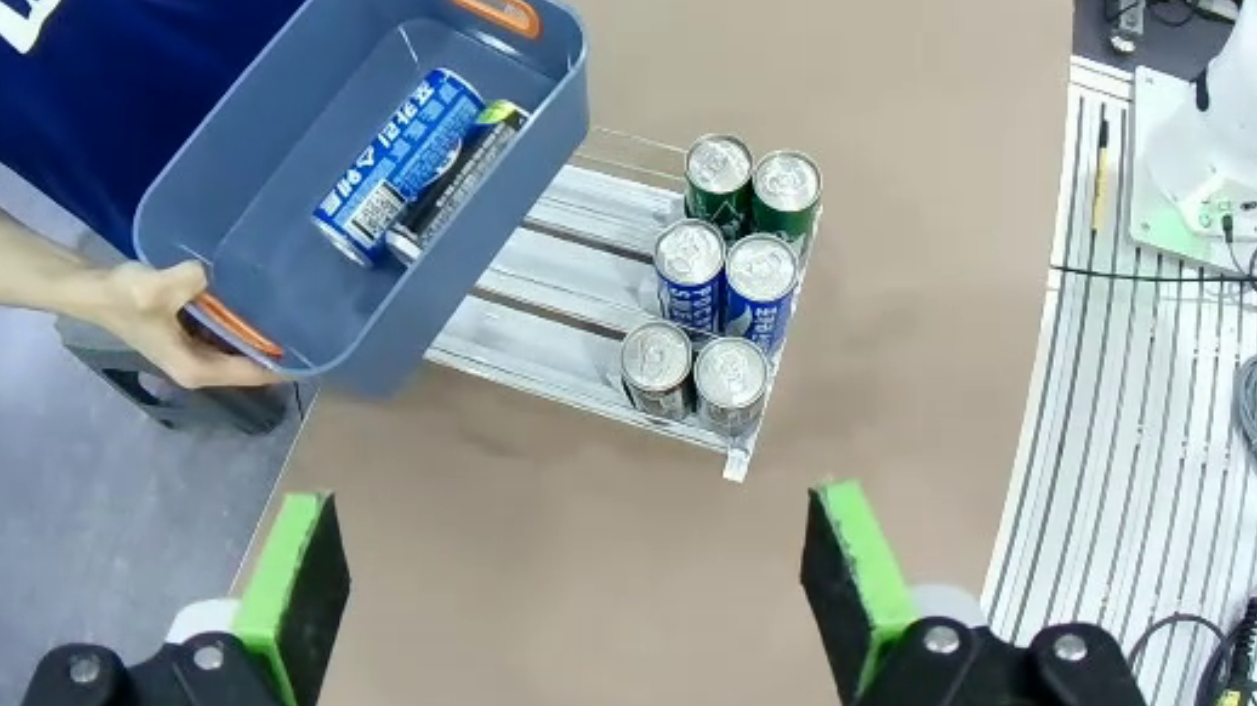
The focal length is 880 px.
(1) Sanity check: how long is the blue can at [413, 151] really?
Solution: It comes to about 14.2 cm.
